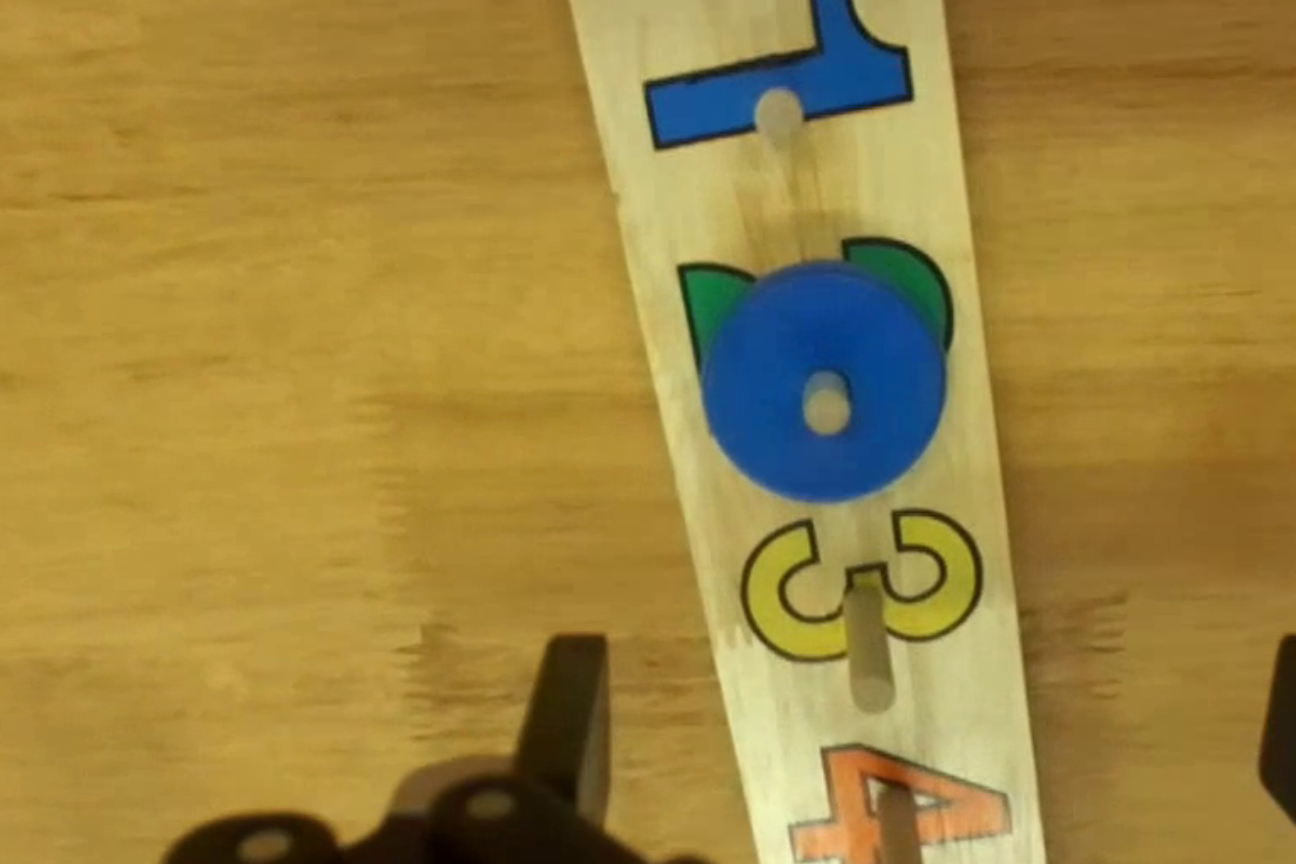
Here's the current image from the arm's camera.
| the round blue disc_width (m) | 0.037 |
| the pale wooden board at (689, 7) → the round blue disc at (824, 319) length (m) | 0.051 |
